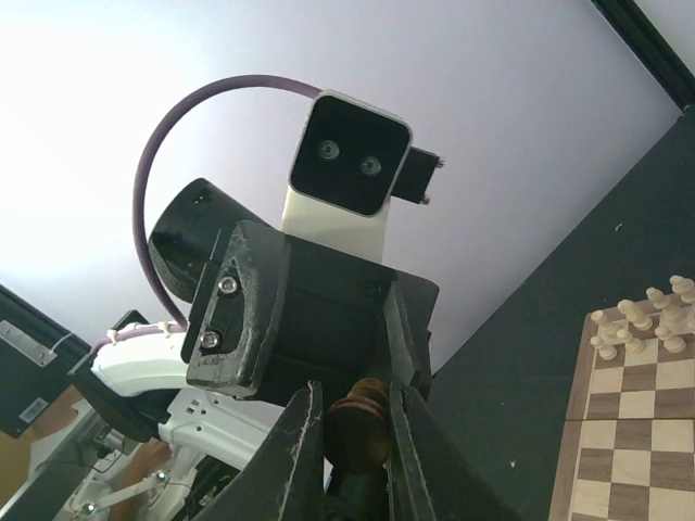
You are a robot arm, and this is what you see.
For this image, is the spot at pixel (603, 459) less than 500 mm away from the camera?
Yes
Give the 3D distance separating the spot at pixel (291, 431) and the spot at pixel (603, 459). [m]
Approximately 0.418 m.
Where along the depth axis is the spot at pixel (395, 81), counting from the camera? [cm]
Approximately 69.5 cm.
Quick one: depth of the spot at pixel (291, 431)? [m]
Somewhere near 0.069 m.
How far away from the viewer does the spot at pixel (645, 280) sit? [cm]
Looks like 50.4 cm.
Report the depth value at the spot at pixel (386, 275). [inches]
That's 6.9 in.
